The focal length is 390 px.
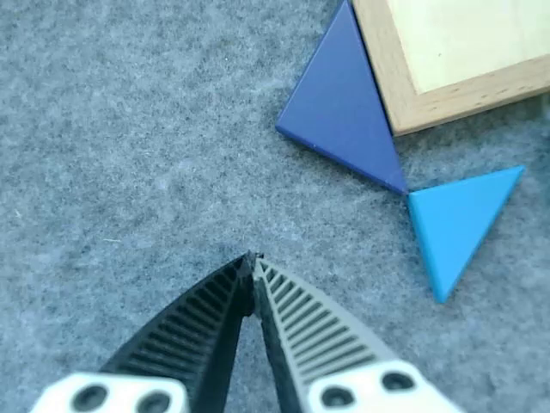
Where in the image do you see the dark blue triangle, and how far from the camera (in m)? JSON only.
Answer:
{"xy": [344, 112], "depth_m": 0.122}

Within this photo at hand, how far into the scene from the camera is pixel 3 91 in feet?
0.506

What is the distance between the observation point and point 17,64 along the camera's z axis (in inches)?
6.06

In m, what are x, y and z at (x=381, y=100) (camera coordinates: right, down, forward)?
(0.033, -0.034, 0.122)

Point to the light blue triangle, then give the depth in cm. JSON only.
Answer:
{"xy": [455, 220], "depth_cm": 11.4}

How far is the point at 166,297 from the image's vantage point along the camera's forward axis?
0.138 metres

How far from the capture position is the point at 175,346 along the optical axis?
88 millimetres

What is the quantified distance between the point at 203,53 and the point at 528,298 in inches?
5.26

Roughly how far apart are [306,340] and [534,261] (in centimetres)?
7.9

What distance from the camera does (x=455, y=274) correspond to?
113 mm

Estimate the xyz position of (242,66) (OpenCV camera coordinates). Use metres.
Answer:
(-0.011, -0.050, 0.138)

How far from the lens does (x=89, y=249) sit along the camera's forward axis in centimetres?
14.4

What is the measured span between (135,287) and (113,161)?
0.047m

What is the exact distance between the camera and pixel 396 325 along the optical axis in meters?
0.123

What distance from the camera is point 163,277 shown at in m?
0.139

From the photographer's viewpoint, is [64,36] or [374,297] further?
[64,36]

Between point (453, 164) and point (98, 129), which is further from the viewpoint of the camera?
point (98, 129)

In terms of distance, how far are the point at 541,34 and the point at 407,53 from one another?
4.1 centimetres
